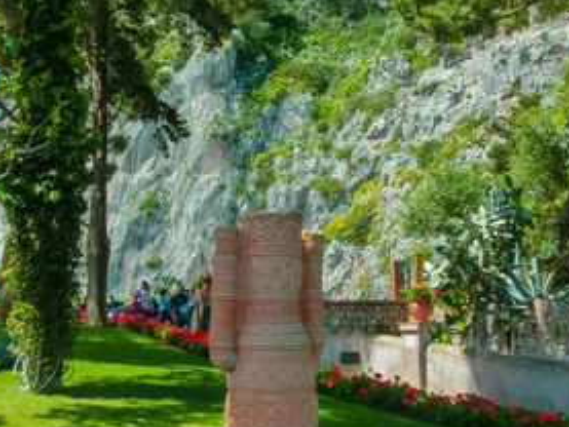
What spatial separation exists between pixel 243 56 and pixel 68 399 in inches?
2011

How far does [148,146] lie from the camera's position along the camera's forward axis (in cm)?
5829

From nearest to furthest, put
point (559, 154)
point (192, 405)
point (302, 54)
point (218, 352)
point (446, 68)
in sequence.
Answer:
point (218, 352)
point (192, 405)
point (559, 154)
point (446, 68)
point (302, 54)

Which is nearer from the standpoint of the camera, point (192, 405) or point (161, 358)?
point (192, 405)

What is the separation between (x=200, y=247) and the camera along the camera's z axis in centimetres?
4954

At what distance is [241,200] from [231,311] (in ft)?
145

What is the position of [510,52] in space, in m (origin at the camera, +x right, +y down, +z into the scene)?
(11.20, -8.05, 35.98)

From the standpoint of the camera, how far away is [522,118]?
83.5 feet

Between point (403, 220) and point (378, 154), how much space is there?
1377 cm

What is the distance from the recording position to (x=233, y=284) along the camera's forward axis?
5.47 metres

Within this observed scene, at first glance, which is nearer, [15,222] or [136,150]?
[15,222]

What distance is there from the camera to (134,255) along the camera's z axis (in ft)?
176

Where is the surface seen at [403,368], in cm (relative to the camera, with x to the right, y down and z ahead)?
(211, 279, 1265)

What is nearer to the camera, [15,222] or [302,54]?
[15,222]

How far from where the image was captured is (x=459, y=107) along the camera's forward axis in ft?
123

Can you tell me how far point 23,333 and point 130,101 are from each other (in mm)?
11181

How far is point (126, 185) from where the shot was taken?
5741cm

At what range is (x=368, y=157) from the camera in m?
42.1

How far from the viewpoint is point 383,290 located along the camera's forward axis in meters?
32.6

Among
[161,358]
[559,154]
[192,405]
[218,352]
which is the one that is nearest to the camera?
[218,352]

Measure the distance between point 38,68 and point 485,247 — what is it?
377 inches

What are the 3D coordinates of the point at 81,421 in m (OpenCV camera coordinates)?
(-2.15, 2.20, 7.16)

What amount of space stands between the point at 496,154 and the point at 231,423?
71.7ft
